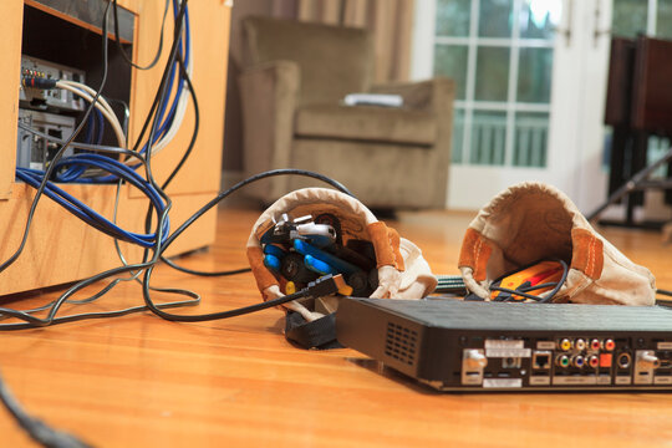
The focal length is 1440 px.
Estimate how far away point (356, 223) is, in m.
2.35
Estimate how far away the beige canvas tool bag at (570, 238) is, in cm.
276.5
